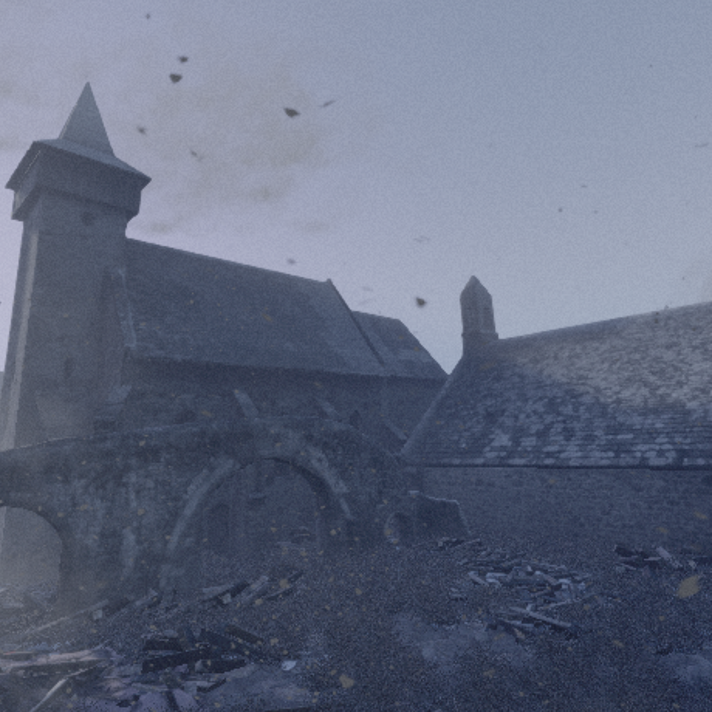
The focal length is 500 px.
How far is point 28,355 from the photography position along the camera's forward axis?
17.6 m

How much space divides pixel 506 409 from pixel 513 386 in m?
1.62

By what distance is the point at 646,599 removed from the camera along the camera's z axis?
37.4 feet

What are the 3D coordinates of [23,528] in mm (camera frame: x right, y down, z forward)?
(-10799, 5540, 16924)

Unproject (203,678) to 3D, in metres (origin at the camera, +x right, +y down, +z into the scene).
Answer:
(-2.69, 5.66, 9.38)

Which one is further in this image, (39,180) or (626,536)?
(39,180)

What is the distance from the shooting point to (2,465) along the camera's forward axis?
11.7 metres

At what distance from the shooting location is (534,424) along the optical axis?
20916 millimetres

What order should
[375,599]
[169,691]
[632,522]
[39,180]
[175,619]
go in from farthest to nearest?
1. [39,180]
2. [632,522]
3. [375,599]
4. [175,619]
5. [169,691]

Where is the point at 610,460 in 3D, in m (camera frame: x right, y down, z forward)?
(8.82, 3.55, 17.35)

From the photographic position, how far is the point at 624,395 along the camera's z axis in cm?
1934

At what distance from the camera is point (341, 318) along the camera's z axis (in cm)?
2807

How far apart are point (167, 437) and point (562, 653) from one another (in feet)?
34.8

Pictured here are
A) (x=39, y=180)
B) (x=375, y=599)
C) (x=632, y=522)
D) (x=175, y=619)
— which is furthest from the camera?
(x=39, y=180)

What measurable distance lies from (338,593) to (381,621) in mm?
2185

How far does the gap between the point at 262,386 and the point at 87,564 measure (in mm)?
9754

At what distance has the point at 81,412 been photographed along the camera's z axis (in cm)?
1852

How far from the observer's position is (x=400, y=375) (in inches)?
1069

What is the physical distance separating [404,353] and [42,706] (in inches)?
948

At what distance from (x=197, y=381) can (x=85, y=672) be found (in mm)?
11143

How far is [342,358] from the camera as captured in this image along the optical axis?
25076 mm

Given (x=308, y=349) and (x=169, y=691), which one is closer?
(x=169, y=691)

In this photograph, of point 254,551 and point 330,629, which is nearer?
point 330,629
